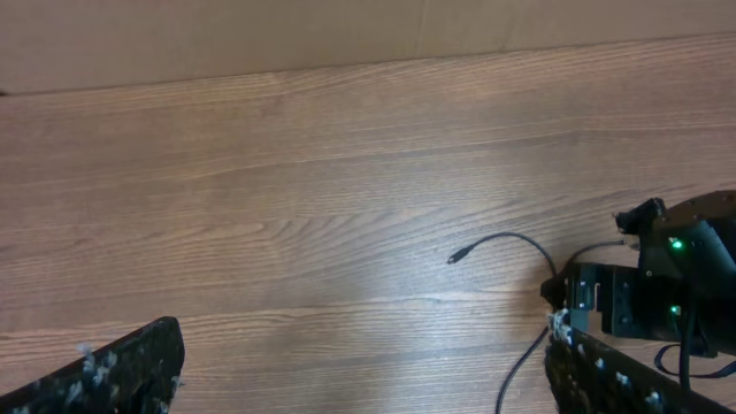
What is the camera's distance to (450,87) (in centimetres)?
60.1

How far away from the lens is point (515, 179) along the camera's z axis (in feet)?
1.815

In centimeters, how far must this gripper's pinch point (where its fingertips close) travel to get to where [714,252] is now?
28.9

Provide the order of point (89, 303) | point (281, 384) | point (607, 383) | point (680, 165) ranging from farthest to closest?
point (680, 165) → point (89, 303) → point (281, 384) → point (607, 383)

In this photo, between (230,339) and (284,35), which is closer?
(230,339)

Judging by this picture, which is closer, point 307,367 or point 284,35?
point 307,367

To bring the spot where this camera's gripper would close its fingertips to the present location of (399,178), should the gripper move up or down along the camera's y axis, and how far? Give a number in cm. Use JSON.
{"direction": "up", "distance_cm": 7.7}

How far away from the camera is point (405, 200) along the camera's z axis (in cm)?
54.7

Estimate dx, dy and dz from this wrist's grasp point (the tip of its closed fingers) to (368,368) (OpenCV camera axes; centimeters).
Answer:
(0.0, 17.4, 38.7)

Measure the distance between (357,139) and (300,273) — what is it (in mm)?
218

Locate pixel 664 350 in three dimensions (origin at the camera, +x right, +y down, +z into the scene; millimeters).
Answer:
(383, 185, 480)

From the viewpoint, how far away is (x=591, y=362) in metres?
0.077

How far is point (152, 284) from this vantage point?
51.8 cm

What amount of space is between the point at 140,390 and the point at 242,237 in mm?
473

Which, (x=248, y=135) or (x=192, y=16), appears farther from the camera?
(x=248, y=135)

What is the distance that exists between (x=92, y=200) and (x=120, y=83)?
0.661 ft

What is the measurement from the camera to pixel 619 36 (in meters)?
0.606

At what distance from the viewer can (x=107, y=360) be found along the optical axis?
70mm

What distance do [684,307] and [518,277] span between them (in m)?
0.218

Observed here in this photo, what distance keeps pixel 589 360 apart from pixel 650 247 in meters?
0.341

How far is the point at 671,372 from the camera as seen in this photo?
0.474 m

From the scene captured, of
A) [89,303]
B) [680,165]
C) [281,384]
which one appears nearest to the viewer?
[281,384]

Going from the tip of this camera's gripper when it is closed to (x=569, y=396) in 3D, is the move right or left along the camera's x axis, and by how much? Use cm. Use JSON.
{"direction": "right", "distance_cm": 4.7}

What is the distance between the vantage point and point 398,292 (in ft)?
1.671

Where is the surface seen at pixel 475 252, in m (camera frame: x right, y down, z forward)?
(0.149, 0.062, 0.523)

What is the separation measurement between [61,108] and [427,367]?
694 millimetres

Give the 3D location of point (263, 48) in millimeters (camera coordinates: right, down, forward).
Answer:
(-161, -242, 567)
